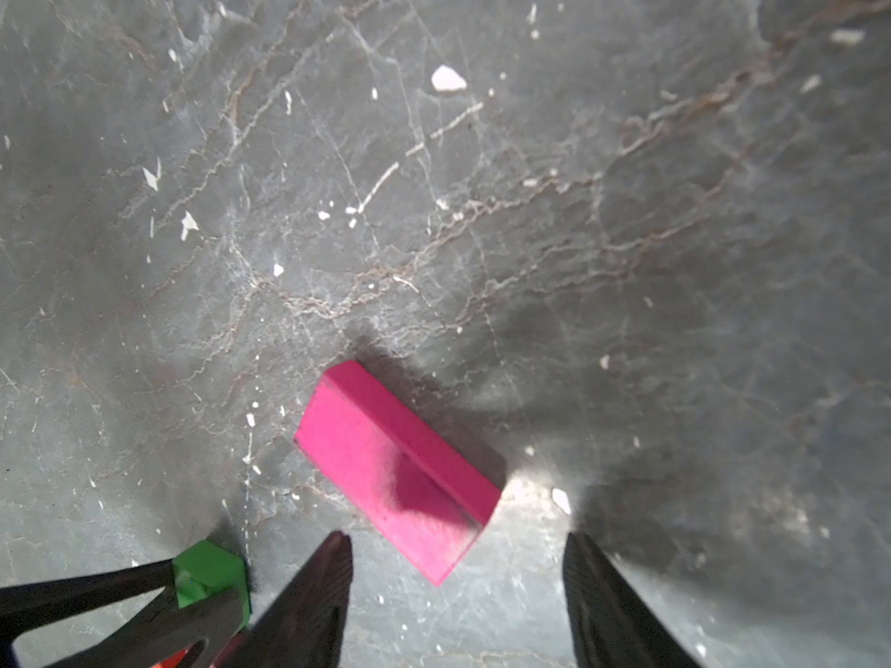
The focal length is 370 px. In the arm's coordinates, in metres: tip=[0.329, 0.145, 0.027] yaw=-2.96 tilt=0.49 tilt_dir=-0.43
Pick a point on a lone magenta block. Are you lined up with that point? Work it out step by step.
Lone magenta block: at (399, 468)
Going straight down, the gripper lands at: (467, 544)
Error right in the picture ~ -0.019 m
Error up in the picture ~ 0.016 m
Picture right, in the arm's axes = (cos(yaw), sin(yaw)) = (cos(-2.96), sin(-2.96)) = (-0.984, -0.181)
Picture up, in the arm's axes = (-sin(yaw), cos(yaw)) = (0.181, -0.984)
Move = error right * picture right + error up * picture up = -0.019 * (-0.984, -0.181) + 0.016 * (0.181, -0.984) = (0.022, -0.012) m
New position = tip + move = (0.329, 0.145) + (0.022, -0.012) = (0.351, 0.133) m
Distance to move = sqrt(0.022**2 + (-0.012)**2) = 0.025 m
Lined up (within 0.02 m)? 0.025 >= 0.02, so no
